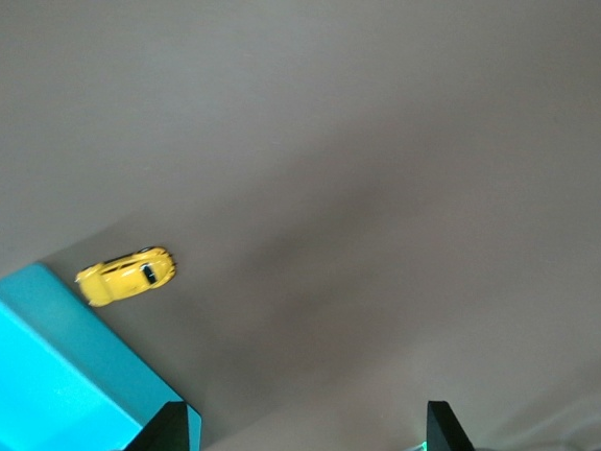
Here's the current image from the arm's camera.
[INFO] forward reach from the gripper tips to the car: 29.6 centimeters
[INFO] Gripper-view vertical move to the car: up
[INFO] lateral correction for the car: left
